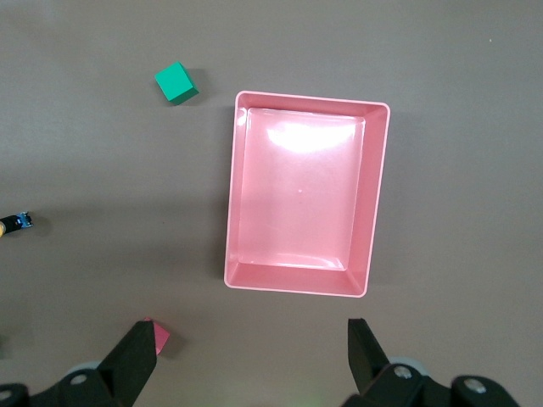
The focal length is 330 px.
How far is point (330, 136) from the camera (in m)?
0.617
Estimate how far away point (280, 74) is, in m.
0.600
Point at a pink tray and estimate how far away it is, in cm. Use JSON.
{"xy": [298, 194], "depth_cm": 63.5}
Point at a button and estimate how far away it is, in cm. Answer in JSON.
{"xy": [11, 223], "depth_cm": 60.4}
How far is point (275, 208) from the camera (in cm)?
64.0
